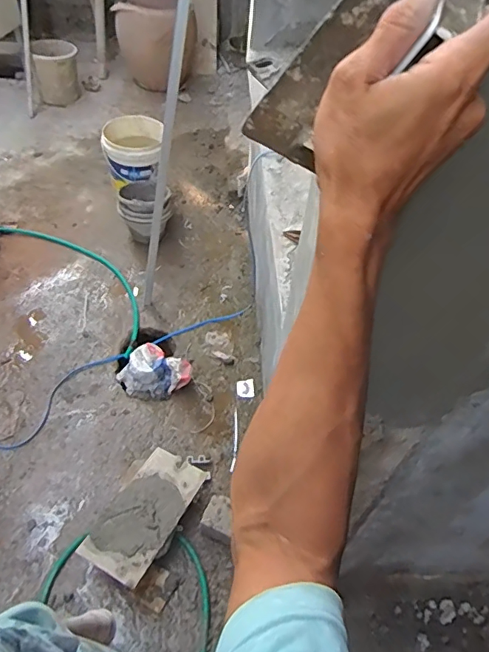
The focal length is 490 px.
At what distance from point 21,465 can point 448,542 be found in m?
1.303

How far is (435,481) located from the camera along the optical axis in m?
0.857

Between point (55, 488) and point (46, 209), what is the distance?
5.144 ft

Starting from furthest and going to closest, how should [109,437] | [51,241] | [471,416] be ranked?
[51,241]
[109,437]
[471,416]

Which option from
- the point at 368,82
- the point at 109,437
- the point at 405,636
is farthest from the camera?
the point at 109,437

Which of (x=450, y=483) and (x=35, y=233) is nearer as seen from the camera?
(x=450, y=483)

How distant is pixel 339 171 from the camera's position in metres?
0.272

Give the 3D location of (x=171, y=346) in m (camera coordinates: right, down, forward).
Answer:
(-0.308, 0.085, 2.035)

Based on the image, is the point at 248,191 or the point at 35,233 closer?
the point at 35,233

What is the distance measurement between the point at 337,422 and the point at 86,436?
61.60 inches

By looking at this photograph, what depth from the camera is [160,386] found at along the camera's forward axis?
1838 millimetres

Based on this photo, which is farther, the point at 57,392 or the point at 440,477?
the point at 57,392

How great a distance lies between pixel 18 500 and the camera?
1532 millimetres

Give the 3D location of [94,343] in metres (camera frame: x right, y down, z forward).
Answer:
(-0.616, 0.071, 2.002)

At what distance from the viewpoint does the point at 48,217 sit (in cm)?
253.8

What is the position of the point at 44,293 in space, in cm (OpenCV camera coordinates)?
(-88.6, -14.2, 215.5)

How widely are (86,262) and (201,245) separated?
574 millimetres

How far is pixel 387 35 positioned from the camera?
25.1 cm

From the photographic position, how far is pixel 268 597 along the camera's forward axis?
0.282 m

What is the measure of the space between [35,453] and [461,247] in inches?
62.47

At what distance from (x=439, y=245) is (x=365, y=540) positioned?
845 mm

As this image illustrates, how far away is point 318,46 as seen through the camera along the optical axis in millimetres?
304

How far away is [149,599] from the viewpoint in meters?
1.368
